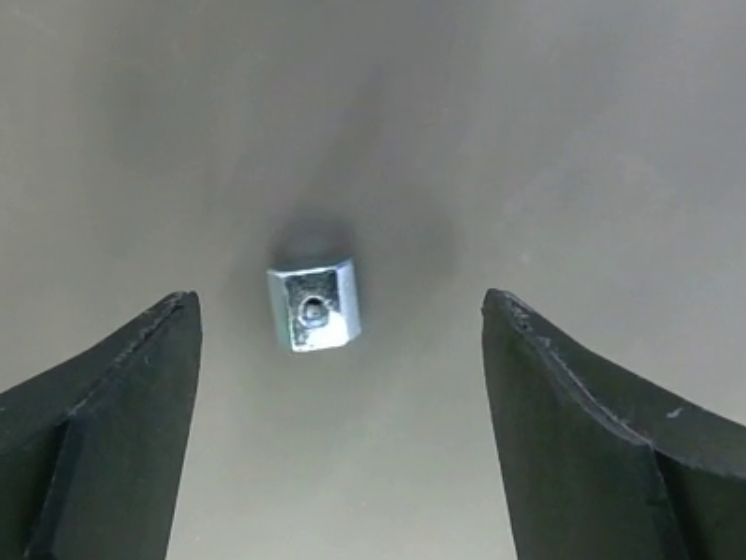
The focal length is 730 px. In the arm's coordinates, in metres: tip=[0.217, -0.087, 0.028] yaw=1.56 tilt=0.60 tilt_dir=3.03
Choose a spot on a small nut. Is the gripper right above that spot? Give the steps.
Small nut: at (313, 298)
Spot straight below the gripper: (334, 281)
Error right in the picture ≈ -0.005 m
Error up in the picture ≈ -0.005 m
Picture right, in the arm's axes = (cos(yaw), sin(yaw)) = (cos(1.56), sin(1.56)) = (0.011, 1.000)
Picture up, in the arm's axes = (-sin(yaw), cos(yaw)) = (-1.000, 0.011)
Move = error right · picture right + error up · picture up = -0.005 · (0.011, 1.000) + (-0.005) · (-1.000, 0.011) = (0.005, -0.005) m
Target = tip + move = (0.217, -0.087) + (0.005, -0.005) = (0.222, -0.092) m
Distance to move = √(0.005² + (-0.005)²) = 0.007 m
Lined up (within 0.02 m)? 0.007 < 0.02, so yes
